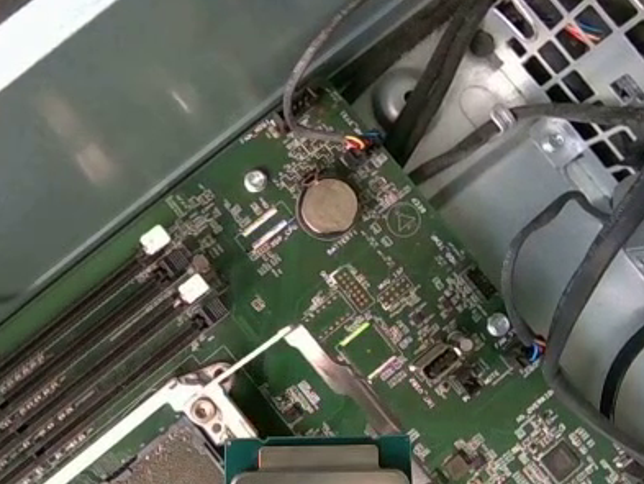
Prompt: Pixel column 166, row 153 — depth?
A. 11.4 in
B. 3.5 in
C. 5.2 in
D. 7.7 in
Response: D

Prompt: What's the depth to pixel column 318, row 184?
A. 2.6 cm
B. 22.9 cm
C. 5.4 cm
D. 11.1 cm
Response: B

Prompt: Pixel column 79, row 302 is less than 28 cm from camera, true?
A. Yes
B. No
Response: A

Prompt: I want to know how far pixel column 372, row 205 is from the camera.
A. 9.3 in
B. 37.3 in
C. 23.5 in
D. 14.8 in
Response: A

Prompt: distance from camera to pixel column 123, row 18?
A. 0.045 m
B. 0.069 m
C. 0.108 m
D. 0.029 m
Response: C

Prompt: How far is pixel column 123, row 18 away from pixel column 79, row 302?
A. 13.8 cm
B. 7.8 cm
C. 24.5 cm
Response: A

